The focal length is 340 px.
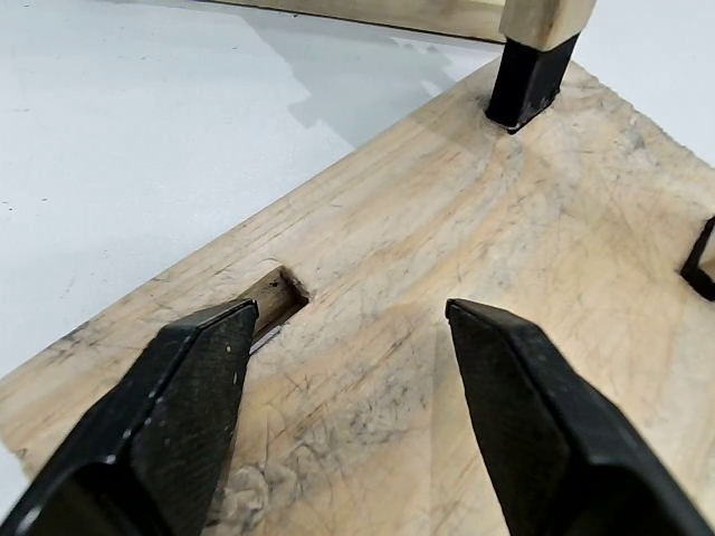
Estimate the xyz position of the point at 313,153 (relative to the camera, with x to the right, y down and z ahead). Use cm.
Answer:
(-1.9, -6.4, 16.1)

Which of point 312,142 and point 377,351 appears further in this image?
point 312,142

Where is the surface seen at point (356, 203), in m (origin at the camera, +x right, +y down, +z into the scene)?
(0.001, -0.032, 0.127)

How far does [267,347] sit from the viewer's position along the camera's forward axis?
0.333 feet

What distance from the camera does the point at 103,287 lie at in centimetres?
12.2

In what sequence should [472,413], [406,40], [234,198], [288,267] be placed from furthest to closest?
[406,40]
[234,198]
[288,267]
[472,413]

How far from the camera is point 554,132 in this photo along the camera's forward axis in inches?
5.95

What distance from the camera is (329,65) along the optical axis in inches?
7.38

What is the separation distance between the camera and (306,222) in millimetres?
120

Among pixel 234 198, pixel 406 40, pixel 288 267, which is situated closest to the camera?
pixel 288 267

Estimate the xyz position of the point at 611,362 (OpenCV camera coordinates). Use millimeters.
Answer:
(82, 23, 108)

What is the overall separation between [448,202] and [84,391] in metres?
0.128

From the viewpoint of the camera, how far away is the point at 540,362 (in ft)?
0.206

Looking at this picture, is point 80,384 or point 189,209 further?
point 189,209

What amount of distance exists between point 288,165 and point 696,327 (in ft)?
0.555

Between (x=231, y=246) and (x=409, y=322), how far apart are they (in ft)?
0.211

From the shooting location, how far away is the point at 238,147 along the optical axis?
0.157 m

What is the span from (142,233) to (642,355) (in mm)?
183

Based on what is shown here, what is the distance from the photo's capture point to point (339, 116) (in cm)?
17.2

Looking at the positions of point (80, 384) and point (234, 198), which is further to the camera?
point (234, 198)

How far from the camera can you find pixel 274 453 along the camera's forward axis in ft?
0.293

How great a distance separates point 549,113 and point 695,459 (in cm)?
14.3

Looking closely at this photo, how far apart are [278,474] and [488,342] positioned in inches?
2.44
